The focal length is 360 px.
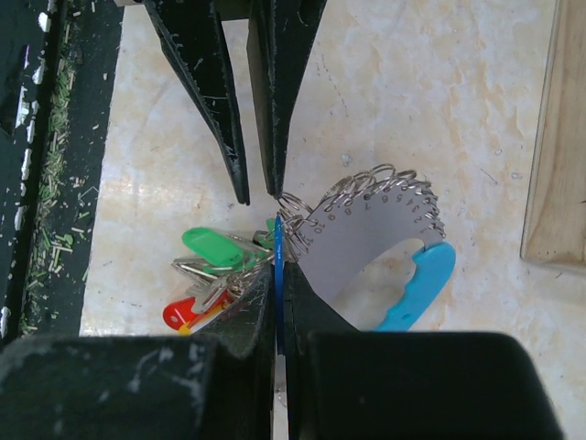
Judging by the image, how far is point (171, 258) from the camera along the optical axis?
238mm

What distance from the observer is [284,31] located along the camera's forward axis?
0.107 metres

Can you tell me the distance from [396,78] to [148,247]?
21.8 cm

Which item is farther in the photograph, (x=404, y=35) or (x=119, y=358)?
(x=404, y=35)

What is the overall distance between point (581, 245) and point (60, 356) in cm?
29.8

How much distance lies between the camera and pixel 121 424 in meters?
0.036

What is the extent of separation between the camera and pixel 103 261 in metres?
0.230

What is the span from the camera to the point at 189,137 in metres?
0.242

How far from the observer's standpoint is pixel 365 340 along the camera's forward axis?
0.137 ft

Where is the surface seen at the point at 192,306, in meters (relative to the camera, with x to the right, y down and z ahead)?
(-0.064, 0.054, 0.230)

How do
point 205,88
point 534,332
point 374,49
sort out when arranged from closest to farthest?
point 205,88 < point 374,49 < point 534,332

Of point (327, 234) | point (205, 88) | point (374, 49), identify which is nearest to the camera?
point (205, 88)

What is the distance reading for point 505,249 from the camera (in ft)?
0.940

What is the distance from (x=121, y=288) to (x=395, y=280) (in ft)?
0.627

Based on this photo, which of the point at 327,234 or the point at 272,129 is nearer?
the point at 272,129

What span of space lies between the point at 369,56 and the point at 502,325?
0.235 m

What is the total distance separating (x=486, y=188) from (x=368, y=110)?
0.114 metres

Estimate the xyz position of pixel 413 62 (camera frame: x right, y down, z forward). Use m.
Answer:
(0.093, -0.123, 0.275)

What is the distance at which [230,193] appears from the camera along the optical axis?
24.6cm

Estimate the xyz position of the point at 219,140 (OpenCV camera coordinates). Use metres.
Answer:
(-0.027, -0.030, 0.131)

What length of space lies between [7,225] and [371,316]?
9.71 inches

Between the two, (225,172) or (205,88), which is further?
(225,172)

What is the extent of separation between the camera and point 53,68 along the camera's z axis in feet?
0.771
